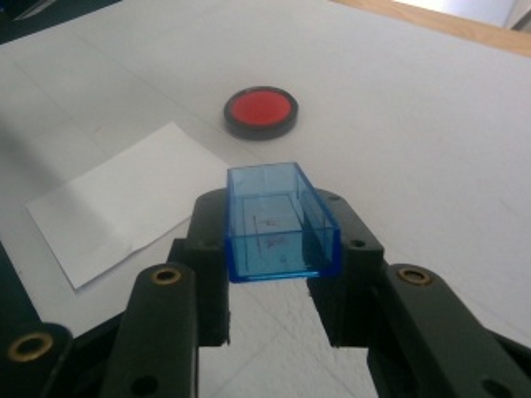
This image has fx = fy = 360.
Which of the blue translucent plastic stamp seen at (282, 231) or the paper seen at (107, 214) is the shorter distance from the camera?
The blue translucent plastic stamp
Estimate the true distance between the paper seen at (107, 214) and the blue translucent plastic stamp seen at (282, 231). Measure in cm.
22.6 centimetres
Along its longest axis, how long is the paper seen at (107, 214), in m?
0.146 metres
